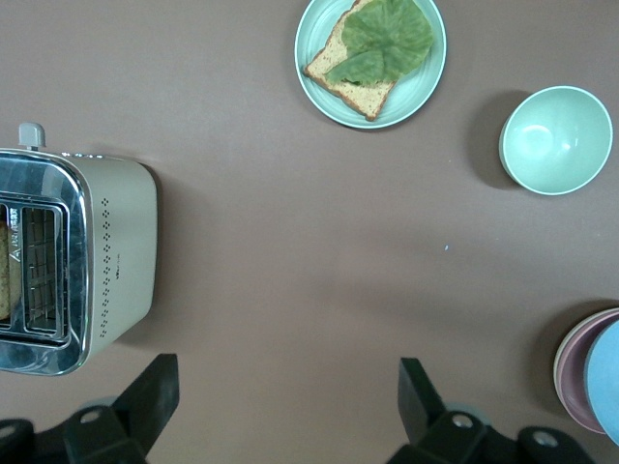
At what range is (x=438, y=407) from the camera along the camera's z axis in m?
0.115

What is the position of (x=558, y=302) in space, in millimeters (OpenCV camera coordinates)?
(367, 98, 555)

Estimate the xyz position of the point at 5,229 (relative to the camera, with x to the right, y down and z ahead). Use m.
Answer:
(-0.331, -0.007, 0.401)

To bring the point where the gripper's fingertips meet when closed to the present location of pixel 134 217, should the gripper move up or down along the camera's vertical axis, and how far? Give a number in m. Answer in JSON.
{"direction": "up", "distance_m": 0.087}

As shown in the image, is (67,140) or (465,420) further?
(67,140)

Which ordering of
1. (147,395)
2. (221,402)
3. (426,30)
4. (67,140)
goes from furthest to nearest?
(221,402)
(67,140)
(426,30)
(147,395)

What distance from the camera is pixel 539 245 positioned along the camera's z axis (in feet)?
1.780

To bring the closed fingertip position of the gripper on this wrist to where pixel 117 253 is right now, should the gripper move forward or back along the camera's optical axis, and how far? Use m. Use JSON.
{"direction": "forward", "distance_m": 0.286}

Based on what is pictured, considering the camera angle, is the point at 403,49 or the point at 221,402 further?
the point at 221,402

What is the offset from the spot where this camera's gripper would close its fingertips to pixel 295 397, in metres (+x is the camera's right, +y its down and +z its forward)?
(-0.017, 0.198, 0.436)

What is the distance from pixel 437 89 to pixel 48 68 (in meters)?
0.554

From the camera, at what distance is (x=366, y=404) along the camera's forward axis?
596 mm

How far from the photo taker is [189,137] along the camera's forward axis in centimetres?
54.2

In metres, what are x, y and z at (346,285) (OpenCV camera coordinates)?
(0.052, 0.075, 0.566)

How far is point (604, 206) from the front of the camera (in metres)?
0.530

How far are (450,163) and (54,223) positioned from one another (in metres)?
0.497

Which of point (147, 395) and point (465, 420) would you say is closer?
point (465, 420)

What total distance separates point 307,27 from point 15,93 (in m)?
0.433

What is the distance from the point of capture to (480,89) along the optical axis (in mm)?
512

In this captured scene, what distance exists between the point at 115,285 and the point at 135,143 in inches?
8.56

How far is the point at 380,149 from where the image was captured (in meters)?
0.532

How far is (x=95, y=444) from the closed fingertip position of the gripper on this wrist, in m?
0.086

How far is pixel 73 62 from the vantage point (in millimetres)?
532

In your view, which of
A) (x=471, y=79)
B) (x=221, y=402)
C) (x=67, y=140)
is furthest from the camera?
(x=221, y=402)

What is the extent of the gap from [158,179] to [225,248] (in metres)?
0.143

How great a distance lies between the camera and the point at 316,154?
21.16 inches

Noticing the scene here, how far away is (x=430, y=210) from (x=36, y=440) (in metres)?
0.513
